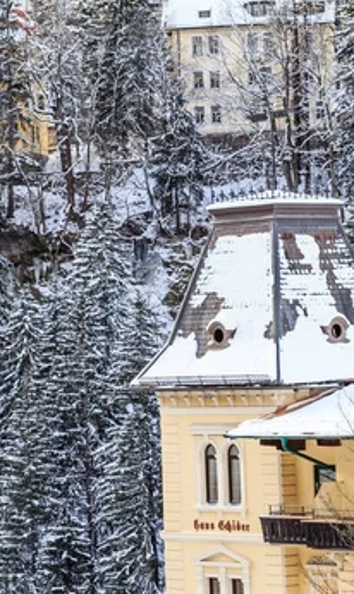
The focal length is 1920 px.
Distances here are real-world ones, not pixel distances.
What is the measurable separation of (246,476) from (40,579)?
86.6ft

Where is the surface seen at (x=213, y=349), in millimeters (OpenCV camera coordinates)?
(1032, 1465, 53569)

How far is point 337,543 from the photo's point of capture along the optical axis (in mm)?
48515

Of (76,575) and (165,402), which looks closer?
(165,402)

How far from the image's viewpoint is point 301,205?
180 ft

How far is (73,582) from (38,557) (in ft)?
6.41

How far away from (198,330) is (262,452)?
4.81m

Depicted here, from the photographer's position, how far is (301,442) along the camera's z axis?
1972 inches

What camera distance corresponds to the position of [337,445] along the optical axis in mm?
49652

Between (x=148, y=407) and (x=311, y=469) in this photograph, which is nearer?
(x=311, y=469)

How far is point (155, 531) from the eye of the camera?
76017 millimetres

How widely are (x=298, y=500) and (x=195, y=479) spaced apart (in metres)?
3.39

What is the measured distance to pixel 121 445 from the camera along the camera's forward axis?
77.1 metres

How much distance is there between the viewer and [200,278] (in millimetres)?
55669

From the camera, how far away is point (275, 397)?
51611mm

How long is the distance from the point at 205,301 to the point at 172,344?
1653mm

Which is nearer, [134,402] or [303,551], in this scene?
[303,551]

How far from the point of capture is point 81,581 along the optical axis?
78289 mm

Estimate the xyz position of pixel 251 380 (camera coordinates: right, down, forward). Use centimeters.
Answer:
(202, 225, 5183)

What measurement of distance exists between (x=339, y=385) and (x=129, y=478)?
25668 millimetres

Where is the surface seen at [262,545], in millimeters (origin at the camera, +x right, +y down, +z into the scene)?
(2277, 6647, 51308)
